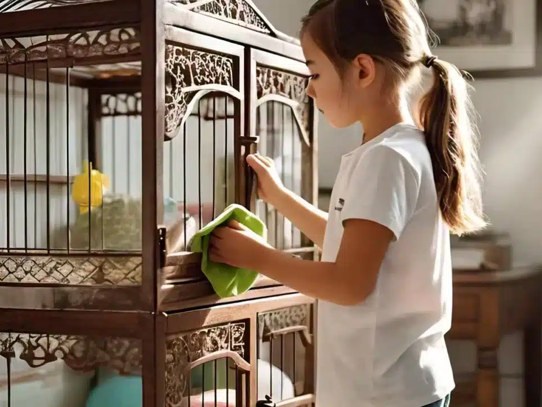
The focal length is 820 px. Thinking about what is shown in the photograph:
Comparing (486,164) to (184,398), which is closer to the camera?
(184,398)

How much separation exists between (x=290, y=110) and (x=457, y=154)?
0.45 meters

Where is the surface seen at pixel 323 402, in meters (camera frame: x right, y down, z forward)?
(0.08, 0.30, 1.26)

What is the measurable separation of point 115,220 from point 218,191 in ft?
0.80

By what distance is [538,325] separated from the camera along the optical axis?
2.39 meters

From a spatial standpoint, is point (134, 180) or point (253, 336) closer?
point (253, 336)

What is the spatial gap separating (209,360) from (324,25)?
0.56 m

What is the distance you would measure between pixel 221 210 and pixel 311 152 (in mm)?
290

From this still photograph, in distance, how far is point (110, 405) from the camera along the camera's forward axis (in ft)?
4.52

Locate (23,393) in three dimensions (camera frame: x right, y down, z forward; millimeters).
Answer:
(-423, 324, 1431)

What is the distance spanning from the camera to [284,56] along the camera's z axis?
5.05ft

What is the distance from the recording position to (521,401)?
2484 mm

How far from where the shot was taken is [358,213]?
1.16m

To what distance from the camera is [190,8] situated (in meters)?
1.31

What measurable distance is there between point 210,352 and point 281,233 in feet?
1.20

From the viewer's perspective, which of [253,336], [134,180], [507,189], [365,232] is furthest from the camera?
[507,189]

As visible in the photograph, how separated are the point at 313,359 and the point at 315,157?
1.34 feet

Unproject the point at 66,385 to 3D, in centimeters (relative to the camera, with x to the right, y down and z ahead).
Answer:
(-35, 31, 143)

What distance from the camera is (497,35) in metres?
2.49

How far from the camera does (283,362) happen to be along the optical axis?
1.63m

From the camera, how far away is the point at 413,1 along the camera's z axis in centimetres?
136

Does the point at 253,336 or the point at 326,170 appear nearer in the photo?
the point at 253,336

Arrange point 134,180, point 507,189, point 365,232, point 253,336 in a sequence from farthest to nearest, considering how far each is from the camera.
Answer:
point 507,189 > point 134,180 > point 253,336 > point 365,232
